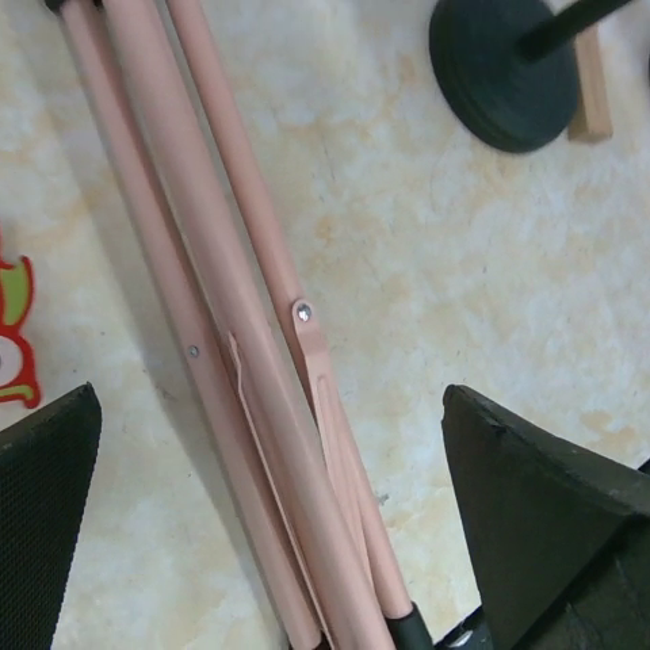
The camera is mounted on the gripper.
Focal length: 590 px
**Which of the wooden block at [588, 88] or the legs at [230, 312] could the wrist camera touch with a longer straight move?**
the wooden block

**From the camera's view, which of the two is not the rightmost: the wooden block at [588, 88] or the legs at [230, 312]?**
the legs

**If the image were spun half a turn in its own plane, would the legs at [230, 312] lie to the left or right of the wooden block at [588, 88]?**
right

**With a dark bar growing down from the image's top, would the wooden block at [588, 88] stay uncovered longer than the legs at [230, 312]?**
no

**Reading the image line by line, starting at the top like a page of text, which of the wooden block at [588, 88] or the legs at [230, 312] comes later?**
the legs

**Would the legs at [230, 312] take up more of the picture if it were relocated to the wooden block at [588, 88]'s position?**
no

